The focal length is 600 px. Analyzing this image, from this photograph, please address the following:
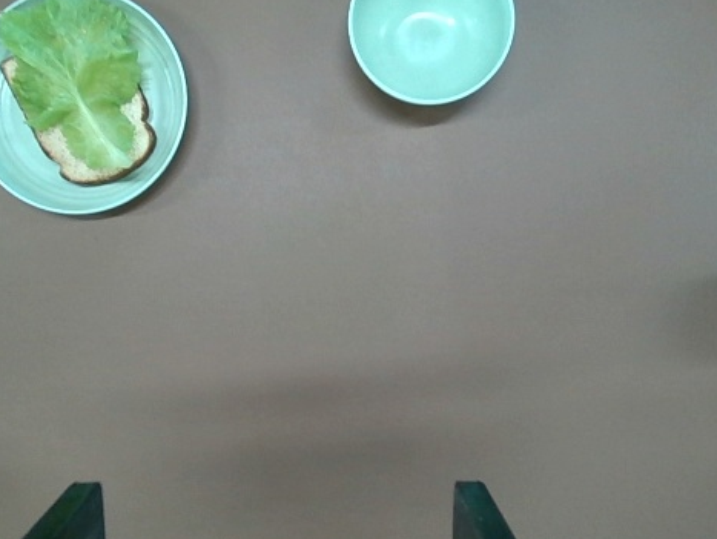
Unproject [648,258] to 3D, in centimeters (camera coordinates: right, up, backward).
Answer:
(26.3, 1.0, -55.8)

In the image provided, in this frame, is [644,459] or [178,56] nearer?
[178,56]

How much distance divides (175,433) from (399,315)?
23.6 cm

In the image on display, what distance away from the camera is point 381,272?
0.55 meters

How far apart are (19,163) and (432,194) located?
1.227 feet

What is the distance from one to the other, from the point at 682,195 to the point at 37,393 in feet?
2.04

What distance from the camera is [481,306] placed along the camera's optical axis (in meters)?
0.55

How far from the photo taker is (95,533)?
14.1 centimetres

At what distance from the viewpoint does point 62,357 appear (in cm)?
53.7

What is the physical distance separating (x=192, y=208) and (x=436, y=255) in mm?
227

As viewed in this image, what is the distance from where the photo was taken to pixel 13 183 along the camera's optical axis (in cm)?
50.9

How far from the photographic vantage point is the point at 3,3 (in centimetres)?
52.0

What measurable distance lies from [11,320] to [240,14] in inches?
13.90

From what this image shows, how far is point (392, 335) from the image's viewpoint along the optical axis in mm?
550

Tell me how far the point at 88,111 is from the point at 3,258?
0.549ft

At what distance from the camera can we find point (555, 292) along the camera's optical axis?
21.85 inches

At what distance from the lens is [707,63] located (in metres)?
0.55

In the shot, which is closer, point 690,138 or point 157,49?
point 157,49

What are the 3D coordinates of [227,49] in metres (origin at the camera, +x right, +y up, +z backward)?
(-0.119, 0.199, -0.532)

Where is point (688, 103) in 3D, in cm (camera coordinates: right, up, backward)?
(29.6, 14.9, -55.3)
